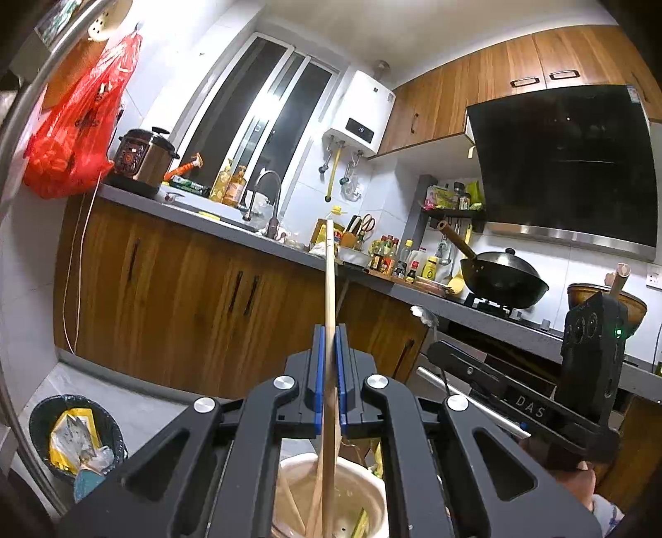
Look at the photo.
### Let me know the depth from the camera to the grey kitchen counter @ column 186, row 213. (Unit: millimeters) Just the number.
746

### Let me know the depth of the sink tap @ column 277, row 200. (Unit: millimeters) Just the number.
1416

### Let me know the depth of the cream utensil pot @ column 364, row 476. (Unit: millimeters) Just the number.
132

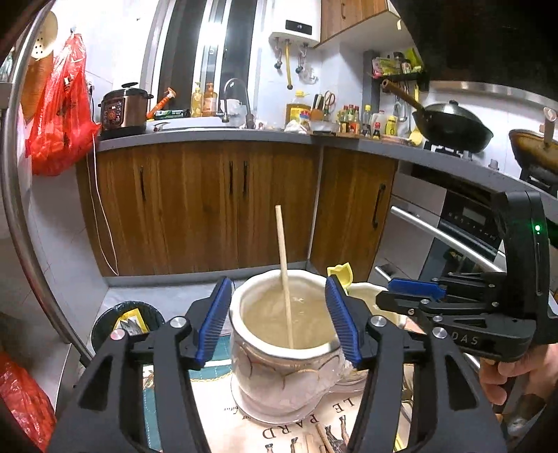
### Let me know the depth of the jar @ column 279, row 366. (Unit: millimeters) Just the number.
111

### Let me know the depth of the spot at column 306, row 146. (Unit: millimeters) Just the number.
965

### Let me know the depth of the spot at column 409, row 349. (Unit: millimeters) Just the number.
66

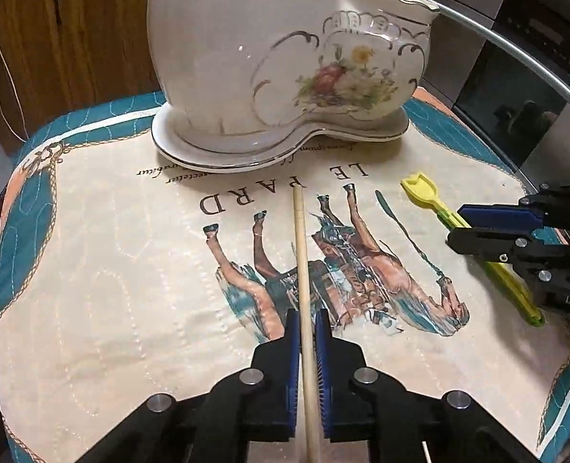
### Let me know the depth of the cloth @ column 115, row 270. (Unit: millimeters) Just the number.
127

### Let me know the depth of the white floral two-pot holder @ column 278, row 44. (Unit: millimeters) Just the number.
103

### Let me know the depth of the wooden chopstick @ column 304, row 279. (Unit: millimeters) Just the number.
133

